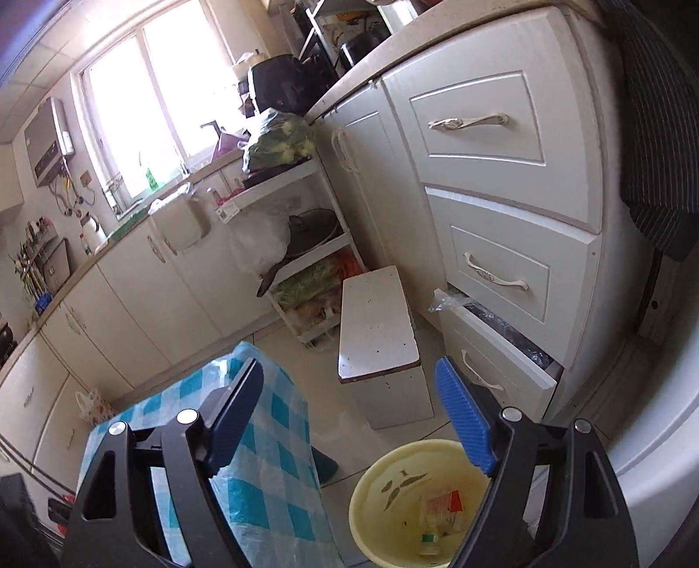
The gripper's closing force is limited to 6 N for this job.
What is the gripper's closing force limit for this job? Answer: The closing force limit is 6 N.
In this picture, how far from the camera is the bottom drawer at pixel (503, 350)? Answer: roughly 38.3 centimeters
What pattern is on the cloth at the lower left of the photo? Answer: It has a blue and white checked pattern.
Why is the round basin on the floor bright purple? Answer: The round basin on the floor is not purple; it is pale yellow.
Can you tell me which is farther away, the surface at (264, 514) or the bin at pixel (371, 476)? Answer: the bin at pixel (371, 476)
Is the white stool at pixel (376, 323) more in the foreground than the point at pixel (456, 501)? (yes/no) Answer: no
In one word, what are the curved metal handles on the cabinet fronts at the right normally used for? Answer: Pulling
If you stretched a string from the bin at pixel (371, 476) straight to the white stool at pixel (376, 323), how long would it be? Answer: roughly 34.0 centimeters
